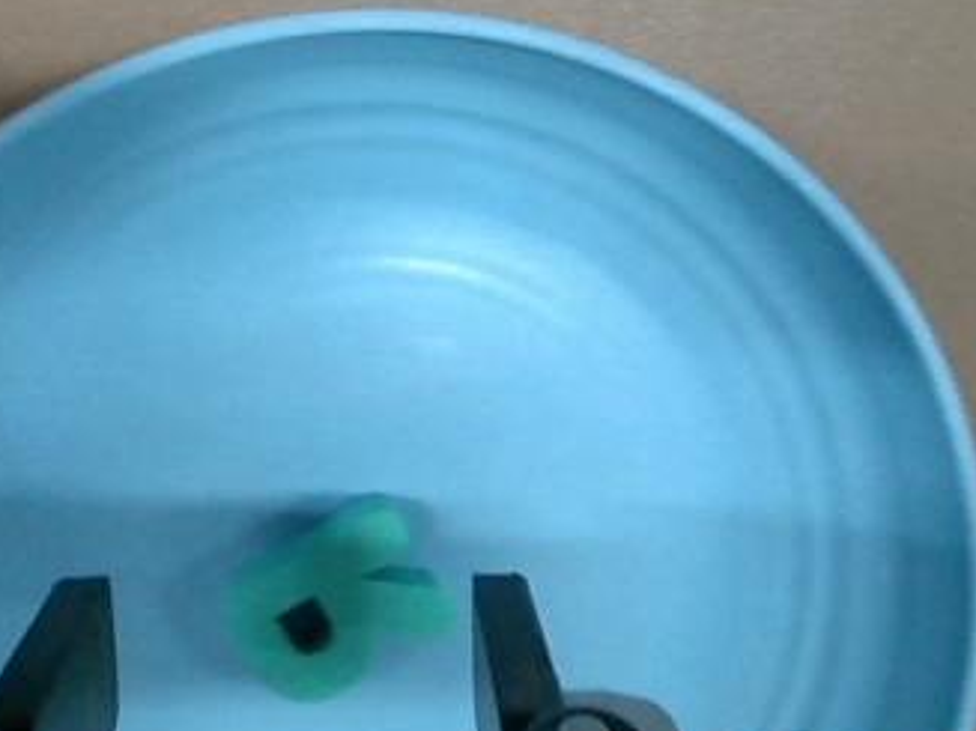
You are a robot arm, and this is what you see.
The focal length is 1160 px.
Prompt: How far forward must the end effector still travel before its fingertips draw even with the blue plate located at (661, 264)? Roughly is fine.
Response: Approx. 3 cm

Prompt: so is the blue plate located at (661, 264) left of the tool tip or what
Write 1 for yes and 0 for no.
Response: 0

